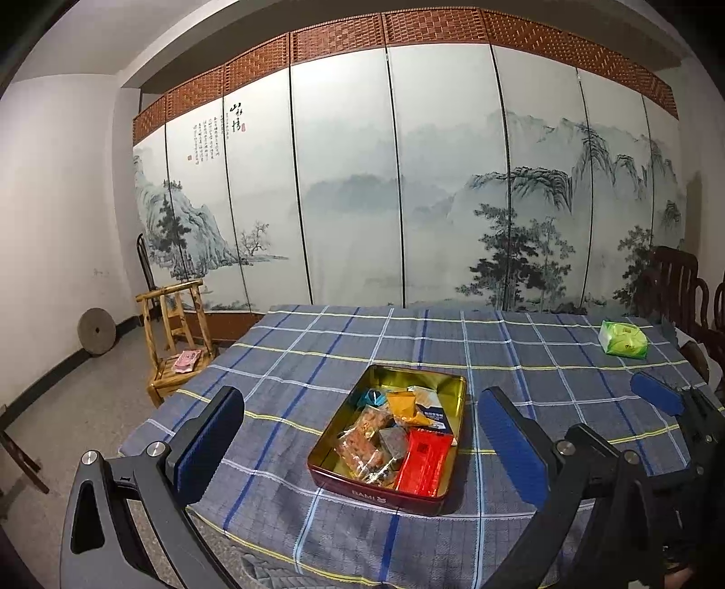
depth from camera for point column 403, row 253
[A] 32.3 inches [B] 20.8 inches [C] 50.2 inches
[C]
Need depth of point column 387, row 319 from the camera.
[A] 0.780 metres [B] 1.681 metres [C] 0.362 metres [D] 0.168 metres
[A]
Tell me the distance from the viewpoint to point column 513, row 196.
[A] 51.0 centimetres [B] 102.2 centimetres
[B]
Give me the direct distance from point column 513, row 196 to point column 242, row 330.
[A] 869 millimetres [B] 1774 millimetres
[B]
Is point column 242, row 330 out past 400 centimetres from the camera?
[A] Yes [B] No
[B]
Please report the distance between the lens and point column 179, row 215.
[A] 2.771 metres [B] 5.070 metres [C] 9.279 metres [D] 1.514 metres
[D]
